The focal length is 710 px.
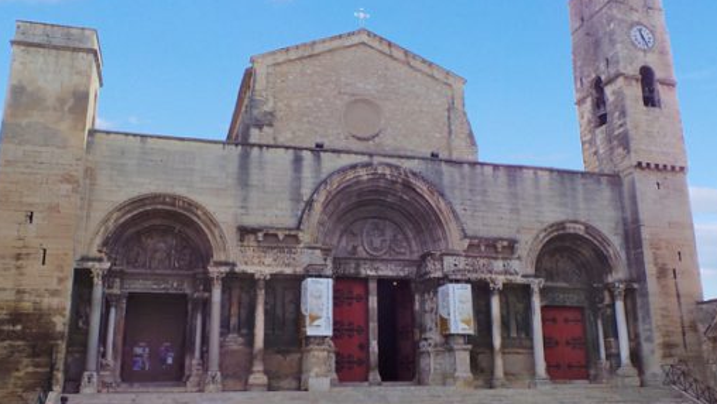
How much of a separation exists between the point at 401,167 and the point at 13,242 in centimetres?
1004

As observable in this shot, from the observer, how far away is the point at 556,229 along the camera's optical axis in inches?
828

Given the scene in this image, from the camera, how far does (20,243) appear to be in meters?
16.5

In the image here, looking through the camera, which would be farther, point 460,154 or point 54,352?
point 460,154

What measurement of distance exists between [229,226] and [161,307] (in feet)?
9.28

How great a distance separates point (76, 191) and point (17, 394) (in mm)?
4750

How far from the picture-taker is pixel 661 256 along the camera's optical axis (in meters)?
21.1

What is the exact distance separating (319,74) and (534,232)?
26.5 feet

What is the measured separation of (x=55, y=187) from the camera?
669 inches

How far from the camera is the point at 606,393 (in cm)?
1796

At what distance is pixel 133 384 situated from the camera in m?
17.7

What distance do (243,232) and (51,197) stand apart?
15.3ft

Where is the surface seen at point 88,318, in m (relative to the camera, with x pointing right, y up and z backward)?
(-6.53, -2.81, -17.20)

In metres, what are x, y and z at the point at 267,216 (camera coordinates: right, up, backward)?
(-2.41, -0.39, -18.72)

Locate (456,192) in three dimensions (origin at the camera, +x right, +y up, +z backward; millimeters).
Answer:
(2851, 270, -20458)

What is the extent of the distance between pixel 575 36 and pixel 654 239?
27.3 ft

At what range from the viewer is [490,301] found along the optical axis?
19.9m

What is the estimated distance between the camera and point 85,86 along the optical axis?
1771cm

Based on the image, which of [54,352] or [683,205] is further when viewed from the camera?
[683,205]

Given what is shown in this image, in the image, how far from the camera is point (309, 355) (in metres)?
17.8
